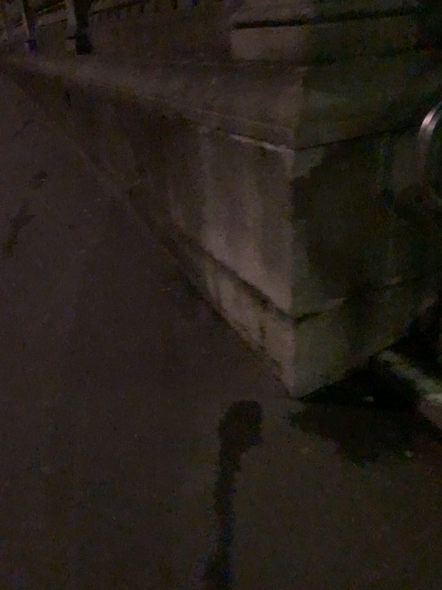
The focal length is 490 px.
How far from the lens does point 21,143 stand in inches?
195

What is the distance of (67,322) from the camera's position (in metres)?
2.27

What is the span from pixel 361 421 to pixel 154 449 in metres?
0.71

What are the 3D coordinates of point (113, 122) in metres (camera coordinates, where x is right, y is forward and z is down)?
(-0.66, 3.02, -1.03)

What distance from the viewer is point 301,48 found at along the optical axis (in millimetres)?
1399

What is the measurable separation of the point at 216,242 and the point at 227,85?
60cm

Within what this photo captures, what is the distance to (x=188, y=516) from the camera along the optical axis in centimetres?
142

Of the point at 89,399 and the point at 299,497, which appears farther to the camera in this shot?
the point at 89,399

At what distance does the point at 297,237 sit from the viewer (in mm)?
1517

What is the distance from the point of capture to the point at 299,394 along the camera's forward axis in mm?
1750

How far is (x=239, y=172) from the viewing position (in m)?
1.70

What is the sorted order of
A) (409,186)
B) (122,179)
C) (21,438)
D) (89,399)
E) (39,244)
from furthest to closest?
1. (122,179)
2. (39,244)
3. (89,399)
4. (21,438)
5. (409,186)

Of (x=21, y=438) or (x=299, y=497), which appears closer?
(x=299, y=497)

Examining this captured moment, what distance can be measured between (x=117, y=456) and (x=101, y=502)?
17 centimetres

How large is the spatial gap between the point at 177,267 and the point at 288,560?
1.60 metres

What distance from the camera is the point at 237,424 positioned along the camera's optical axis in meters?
1.69

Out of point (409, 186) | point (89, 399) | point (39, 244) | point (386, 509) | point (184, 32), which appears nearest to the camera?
point (386, 509)

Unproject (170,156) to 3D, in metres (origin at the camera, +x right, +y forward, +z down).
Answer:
(-0.23, 2.27, -0.61)

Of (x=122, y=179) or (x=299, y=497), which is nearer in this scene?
(x=299, y=497)

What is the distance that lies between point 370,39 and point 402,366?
3.65ft

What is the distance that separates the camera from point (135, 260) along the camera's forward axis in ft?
8.89

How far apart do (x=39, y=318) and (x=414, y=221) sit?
1.70 m

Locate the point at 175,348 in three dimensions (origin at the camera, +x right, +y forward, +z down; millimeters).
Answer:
(-191, 2072, 252)
